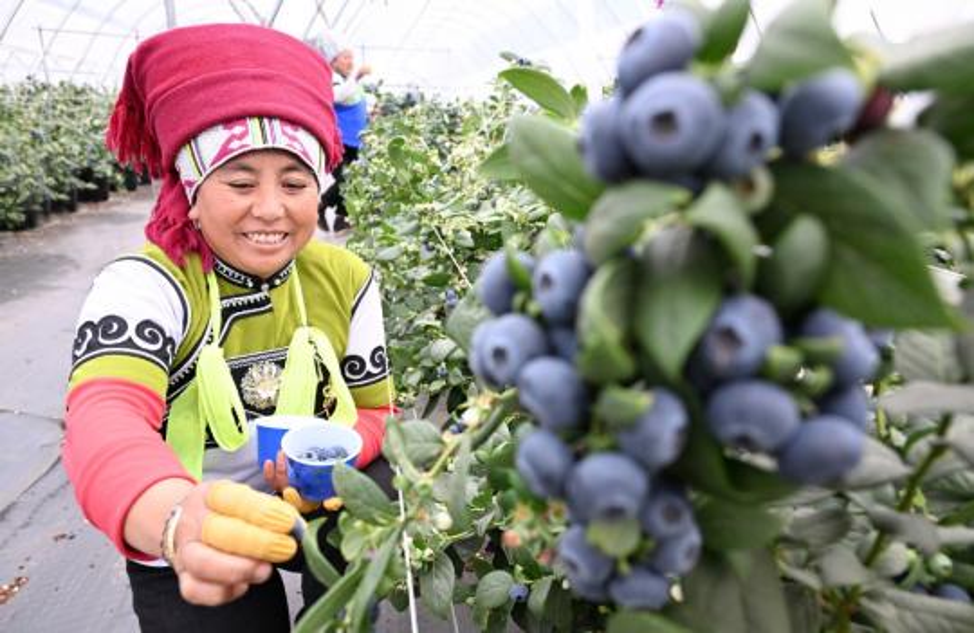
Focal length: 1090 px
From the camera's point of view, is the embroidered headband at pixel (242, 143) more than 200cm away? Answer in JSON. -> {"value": false}
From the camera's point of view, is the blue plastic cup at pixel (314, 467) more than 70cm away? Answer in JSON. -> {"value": true}
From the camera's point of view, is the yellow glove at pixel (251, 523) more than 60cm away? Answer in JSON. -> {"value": true}
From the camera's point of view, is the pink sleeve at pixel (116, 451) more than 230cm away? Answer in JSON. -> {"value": false}
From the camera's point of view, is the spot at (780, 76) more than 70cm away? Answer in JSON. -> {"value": false}
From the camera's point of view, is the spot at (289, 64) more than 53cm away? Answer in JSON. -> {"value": true}
